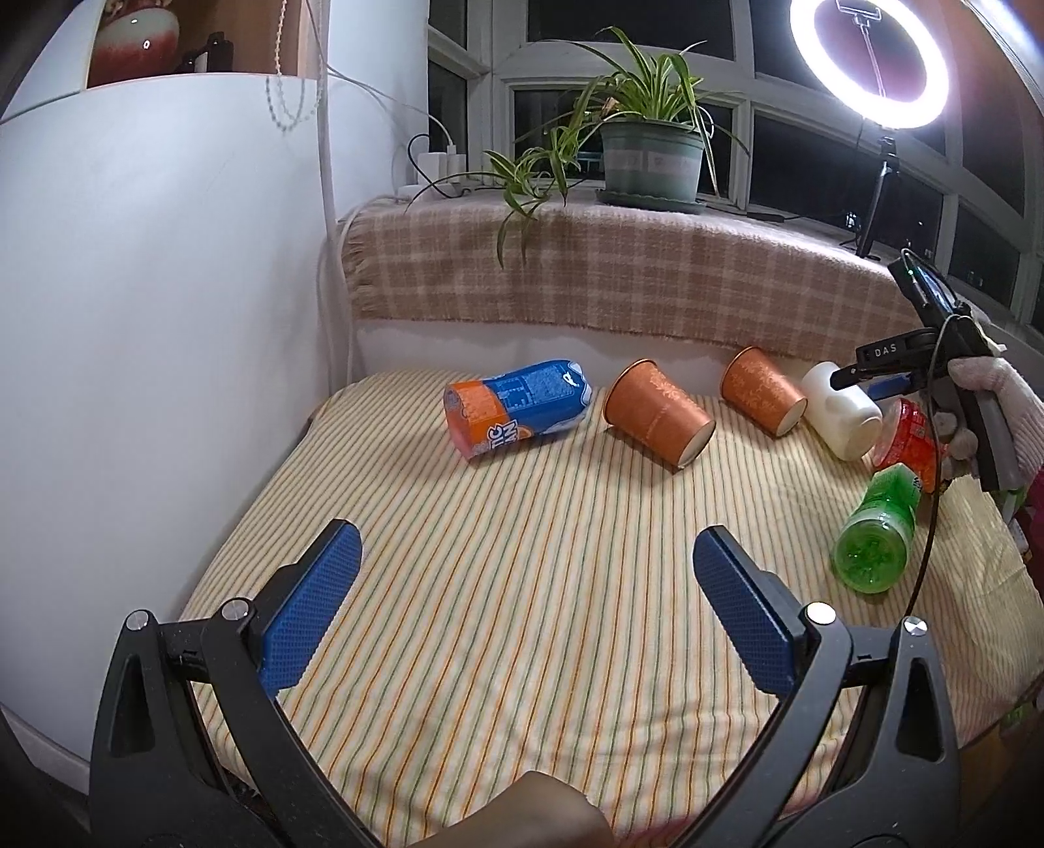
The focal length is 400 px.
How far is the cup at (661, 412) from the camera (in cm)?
34.5
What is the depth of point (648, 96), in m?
0.354
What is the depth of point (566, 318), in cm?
43.4
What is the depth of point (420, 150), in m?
0.534
